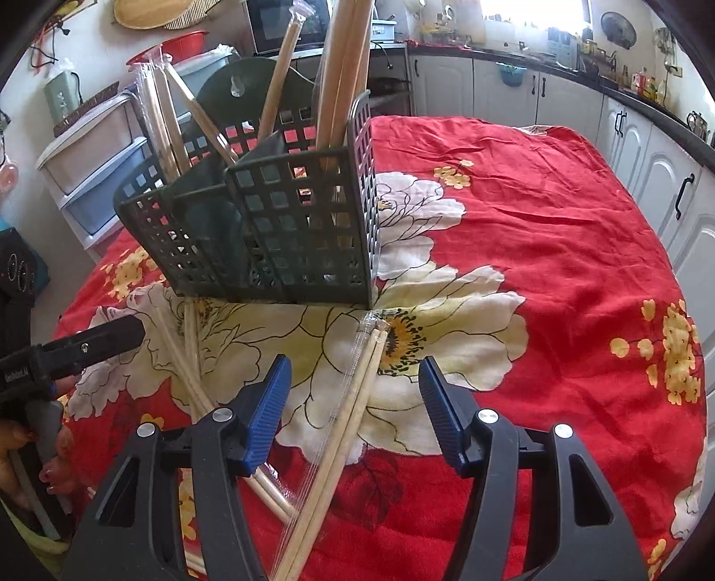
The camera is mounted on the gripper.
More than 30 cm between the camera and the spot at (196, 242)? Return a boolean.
false

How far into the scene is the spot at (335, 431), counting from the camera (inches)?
4.9 in

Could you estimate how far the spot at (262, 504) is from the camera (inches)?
4.1 in

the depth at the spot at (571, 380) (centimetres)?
11.9 cm

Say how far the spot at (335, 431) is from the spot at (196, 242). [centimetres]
13.9 cm

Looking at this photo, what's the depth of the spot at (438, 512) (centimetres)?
9.3 cm

